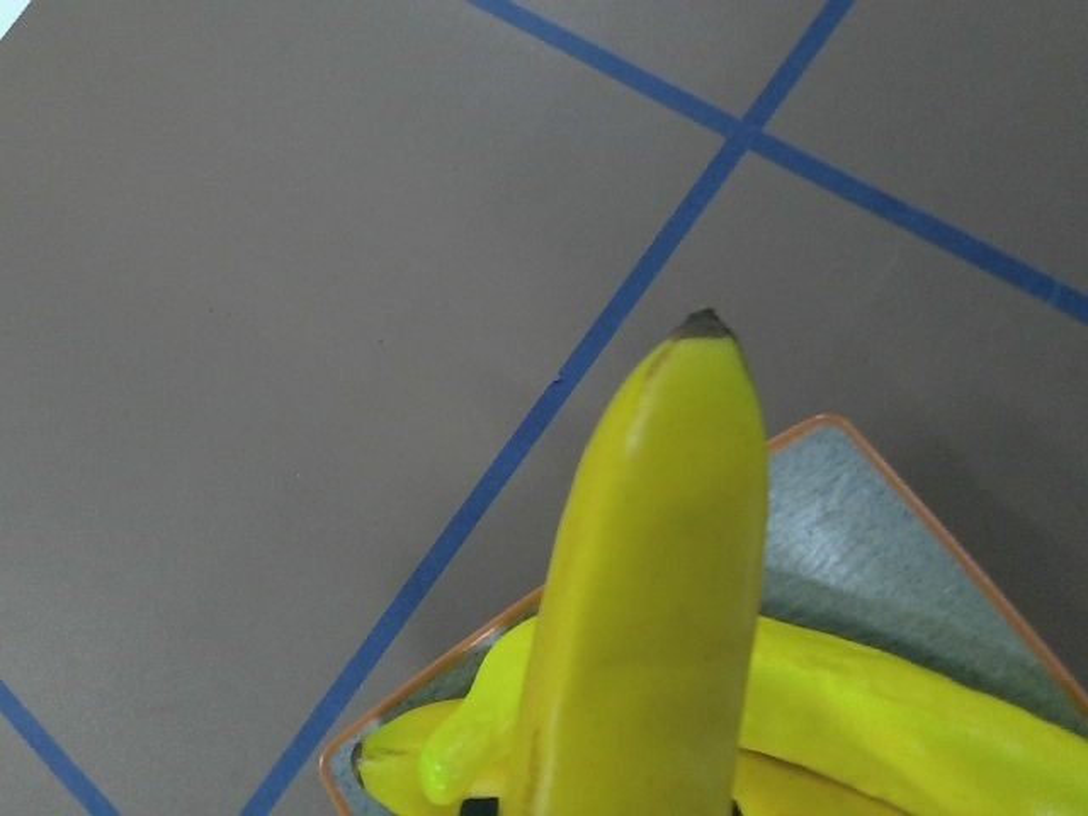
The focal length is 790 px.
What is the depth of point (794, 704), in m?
0.229
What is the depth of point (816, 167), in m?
0.333
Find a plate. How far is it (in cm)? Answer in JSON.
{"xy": [867, 568], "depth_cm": 25.1}
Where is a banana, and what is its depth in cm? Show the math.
Pixel: (629, 718)
Opposite edges: (552, 555), (759, 583)
Apparent size = sqrt((759 - 552)**2 + (583 - 555)**2) = 209 px
Physical size ~ 3.5 cm
Depth = focal length * physical size / apparent size = 790 * 3.5 / 209 = 13.2 cm
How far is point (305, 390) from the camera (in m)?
0.366
